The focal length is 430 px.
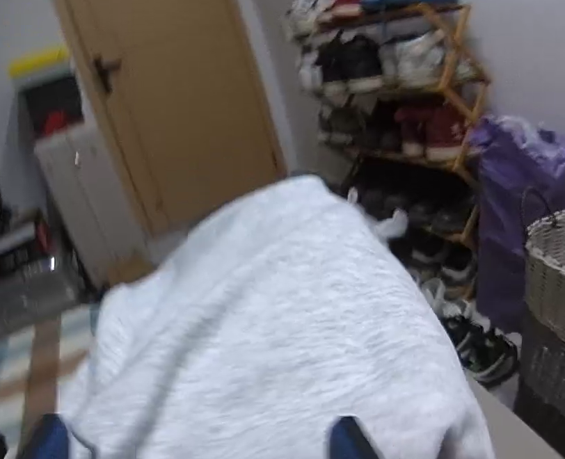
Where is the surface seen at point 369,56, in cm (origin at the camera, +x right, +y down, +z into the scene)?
(24.7, -46.8, 107.9)

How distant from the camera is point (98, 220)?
1.493 meters

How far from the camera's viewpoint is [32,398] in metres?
0.516

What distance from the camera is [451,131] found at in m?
0.999

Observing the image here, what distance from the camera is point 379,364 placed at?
16.5 centimetres

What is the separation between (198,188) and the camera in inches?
82.05

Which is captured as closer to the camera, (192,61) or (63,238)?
(63,238)

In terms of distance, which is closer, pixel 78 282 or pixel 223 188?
pixel 78 282

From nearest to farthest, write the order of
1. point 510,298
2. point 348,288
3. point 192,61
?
1. point 348,288
2. point 510,298
3. point 192,61

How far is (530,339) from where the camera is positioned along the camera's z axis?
0.674 meters

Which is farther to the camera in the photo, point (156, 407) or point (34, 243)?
point (34, 243)

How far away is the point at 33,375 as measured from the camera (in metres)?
0.563

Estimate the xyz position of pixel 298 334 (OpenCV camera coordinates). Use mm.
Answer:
(8, 46, 185)

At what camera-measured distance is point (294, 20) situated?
1235mm

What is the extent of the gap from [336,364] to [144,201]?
6.362ft

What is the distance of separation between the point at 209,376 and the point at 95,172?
1457mm

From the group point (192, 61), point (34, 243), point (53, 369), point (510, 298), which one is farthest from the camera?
point (192, 61)

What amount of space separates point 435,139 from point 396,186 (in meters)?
0.258

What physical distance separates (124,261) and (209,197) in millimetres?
709

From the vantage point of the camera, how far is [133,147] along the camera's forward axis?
6.200 feet

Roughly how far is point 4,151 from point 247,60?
1.225m

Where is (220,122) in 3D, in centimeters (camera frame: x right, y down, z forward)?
(-28.3, -53.0, 204.4)

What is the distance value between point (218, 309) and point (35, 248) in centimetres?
132.3
